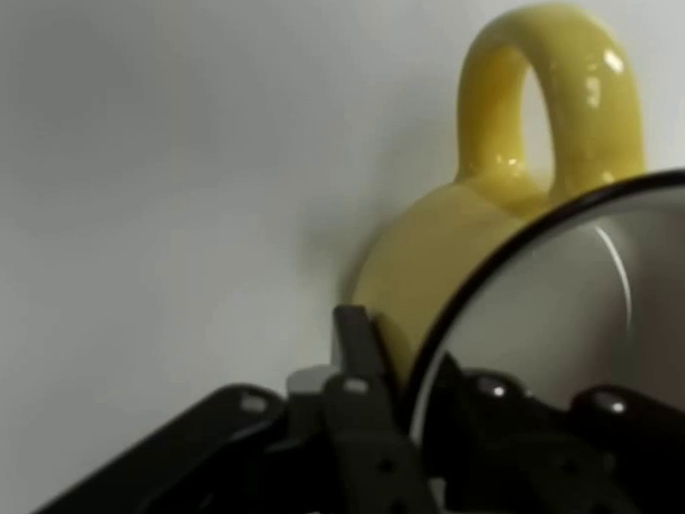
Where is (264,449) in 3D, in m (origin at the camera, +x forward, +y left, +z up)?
(0.115, 0.013, -0.031)

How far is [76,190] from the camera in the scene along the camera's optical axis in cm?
17.5

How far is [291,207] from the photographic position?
18.4cm

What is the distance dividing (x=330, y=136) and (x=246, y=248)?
0.116 feet

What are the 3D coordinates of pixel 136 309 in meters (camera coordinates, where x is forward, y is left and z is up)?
(0.183, 0.054, -0.014)

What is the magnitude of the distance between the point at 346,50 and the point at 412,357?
82 mm

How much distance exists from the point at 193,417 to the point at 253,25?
0.100 m

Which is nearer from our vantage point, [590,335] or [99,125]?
[99,125]

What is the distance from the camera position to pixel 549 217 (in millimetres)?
129

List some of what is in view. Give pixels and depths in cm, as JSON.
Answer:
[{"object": "handle", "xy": [565, 82], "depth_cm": 14.0}, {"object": "cup", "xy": [440, 245], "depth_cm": 15.9}]

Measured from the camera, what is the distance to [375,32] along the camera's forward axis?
17.9cm

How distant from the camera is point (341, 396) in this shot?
0.411ft

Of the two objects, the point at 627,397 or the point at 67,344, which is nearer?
the point at 627,397

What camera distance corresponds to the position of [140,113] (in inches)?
6.81

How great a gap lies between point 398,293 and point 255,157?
0.051m

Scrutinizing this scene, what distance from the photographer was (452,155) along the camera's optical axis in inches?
7.43

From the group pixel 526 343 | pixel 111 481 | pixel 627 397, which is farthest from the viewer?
pixel 526 343

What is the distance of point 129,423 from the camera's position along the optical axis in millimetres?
191
